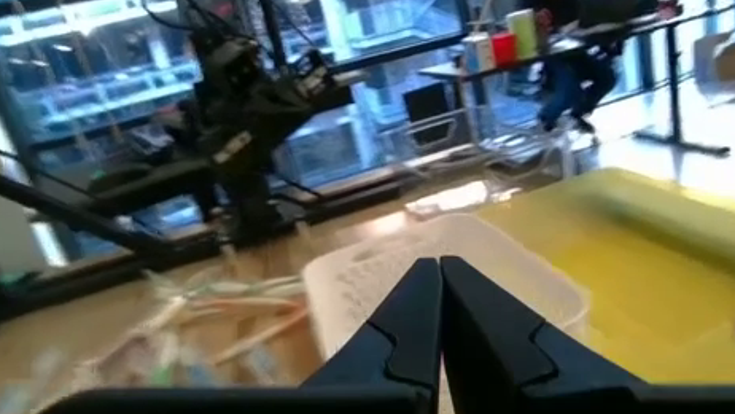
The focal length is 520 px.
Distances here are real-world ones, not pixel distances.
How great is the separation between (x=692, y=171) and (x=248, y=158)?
9.089 feet

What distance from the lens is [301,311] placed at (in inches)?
20.69

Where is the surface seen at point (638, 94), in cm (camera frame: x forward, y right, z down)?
(382.3, 209.2, -86.3)

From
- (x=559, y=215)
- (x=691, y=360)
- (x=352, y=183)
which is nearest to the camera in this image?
(x=691, y=360)

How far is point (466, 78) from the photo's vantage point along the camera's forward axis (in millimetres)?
2357

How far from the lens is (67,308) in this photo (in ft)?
2.282

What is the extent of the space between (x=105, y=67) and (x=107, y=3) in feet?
1.284

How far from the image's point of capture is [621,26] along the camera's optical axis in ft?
8.483

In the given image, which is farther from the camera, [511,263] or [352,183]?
[352,183]

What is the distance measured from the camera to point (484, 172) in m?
0.779

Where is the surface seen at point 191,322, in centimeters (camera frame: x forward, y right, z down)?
(56.3, -18.5, 12.2)

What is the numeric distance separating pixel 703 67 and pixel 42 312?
4473 mm

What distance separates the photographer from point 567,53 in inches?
94.30

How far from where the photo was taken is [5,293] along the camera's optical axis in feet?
2.318

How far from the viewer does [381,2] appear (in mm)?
3626

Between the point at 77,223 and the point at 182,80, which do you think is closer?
the point at 77,223

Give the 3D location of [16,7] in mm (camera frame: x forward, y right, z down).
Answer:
(3174, -2108, -1204)

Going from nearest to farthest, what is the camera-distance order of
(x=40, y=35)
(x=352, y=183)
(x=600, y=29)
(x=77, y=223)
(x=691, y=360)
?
(x=691, y=360) → (x=77, y=223) → (x=352, y=183) → (x=600, y=29) → (x=40, y=35)

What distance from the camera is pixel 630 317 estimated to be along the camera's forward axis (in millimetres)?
385

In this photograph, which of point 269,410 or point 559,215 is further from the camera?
point 559,215

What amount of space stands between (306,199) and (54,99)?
3.242m

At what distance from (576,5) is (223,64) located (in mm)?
2584

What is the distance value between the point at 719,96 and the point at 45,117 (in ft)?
15.229
